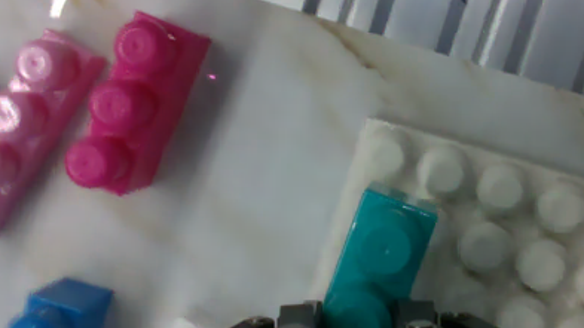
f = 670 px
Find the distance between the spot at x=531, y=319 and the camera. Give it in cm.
I'd say 23.9 centimetres.

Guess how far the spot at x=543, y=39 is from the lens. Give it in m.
About 0.333 metres from the camera.

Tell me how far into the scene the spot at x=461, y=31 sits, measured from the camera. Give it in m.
Maybe 0.342 metres.

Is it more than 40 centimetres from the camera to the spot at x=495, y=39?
Nope.

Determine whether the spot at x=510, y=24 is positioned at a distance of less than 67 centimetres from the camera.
Yep.

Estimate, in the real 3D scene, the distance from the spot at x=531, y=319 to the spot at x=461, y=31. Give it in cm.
Straight line: 16.3 centimetres.

